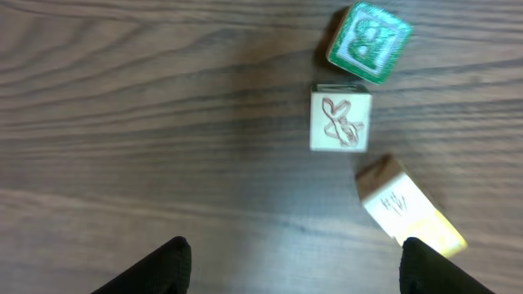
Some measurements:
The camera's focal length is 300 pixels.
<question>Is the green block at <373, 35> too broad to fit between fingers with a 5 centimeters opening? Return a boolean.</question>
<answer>False</answer>
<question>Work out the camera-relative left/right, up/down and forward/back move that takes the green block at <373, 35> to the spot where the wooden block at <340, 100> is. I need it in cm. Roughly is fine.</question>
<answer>left by 1, then down by 3, then forward by 1</answer>
